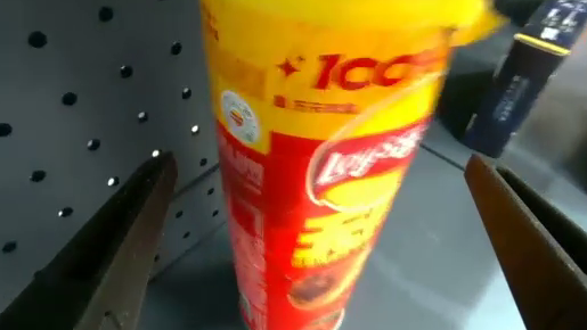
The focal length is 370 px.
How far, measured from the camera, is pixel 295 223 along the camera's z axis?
108 millimetres

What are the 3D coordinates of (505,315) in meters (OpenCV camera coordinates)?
(0.128, 0.091, 0.223)

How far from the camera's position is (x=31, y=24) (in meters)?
0.119

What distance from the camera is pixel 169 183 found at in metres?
0.116

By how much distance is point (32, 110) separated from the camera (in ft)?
0.432

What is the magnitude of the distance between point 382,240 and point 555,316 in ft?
0.565

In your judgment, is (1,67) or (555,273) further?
(1,67)

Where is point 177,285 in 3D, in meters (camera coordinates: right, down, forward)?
(-0.070, 0.073, 0.225)

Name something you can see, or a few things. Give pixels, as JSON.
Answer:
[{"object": "chip can", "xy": [303, 272]}]

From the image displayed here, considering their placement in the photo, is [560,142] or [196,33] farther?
[560,142]

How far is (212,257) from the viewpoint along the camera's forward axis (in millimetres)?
240

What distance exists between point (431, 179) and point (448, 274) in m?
0.080

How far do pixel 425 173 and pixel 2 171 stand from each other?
264mm

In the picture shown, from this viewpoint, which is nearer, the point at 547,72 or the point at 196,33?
the point at 196,33

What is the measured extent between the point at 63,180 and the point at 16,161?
0.84 inches

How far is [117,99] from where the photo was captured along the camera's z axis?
0.156 m

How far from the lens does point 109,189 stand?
0.575 feet

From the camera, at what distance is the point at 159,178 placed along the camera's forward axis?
0.106 meters
